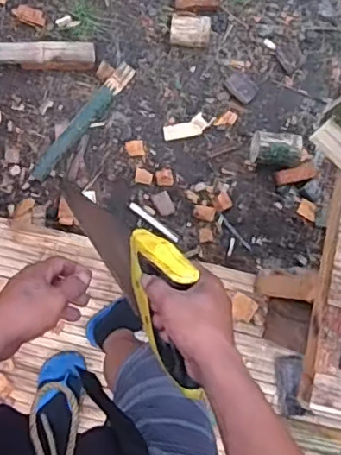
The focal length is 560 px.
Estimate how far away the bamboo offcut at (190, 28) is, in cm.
177.8
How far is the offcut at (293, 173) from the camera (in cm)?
166.8
